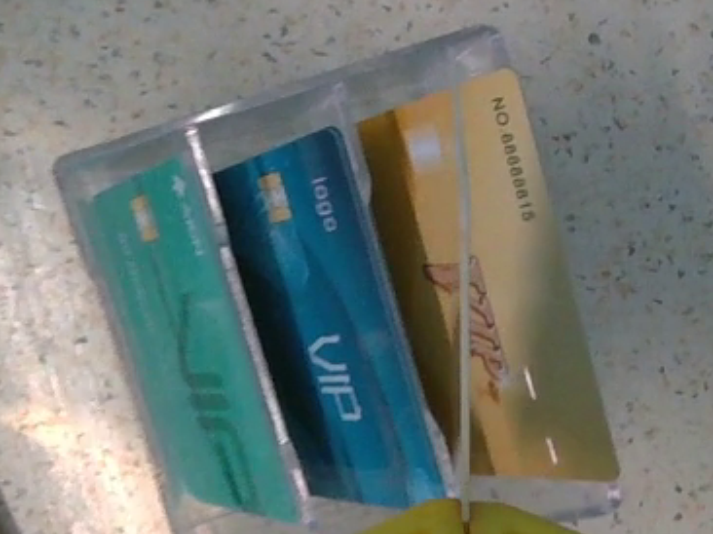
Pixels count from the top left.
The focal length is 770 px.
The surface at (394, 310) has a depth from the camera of 15.9 cm.
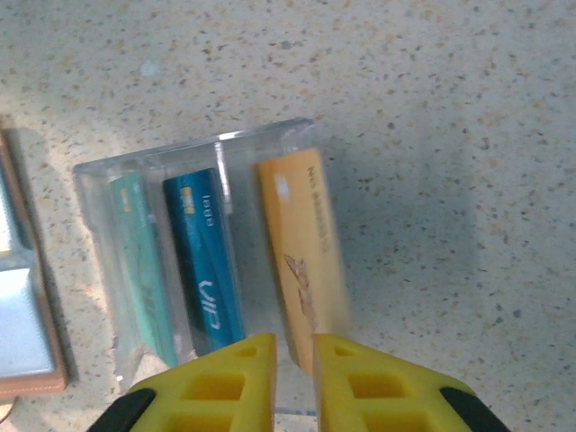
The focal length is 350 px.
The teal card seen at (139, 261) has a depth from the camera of 15.7 cm.
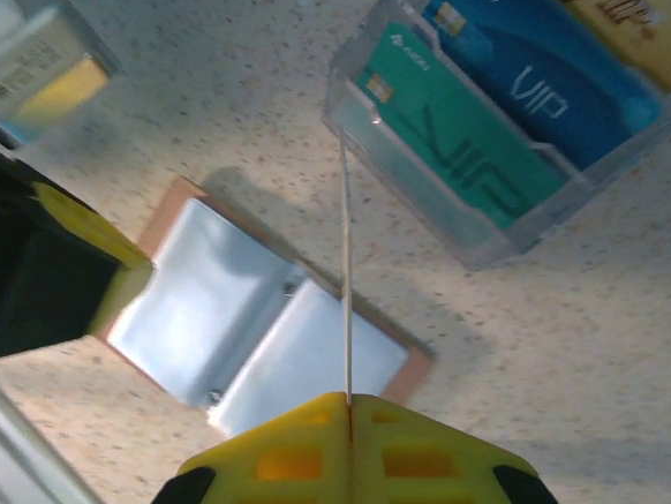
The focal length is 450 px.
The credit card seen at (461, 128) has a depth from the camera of 17.1 cm.
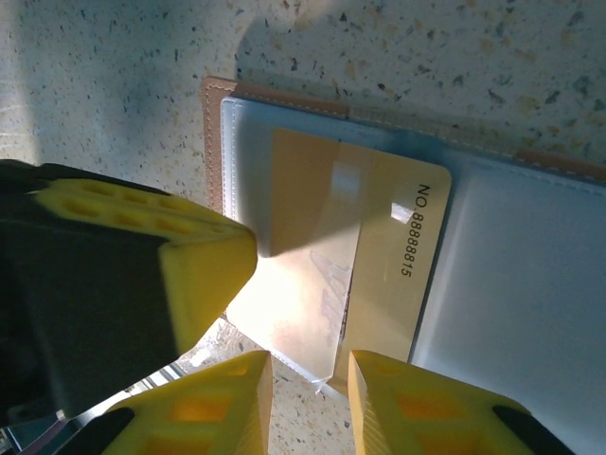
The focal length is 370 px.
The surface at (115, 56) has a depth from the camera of 16.8 cm.
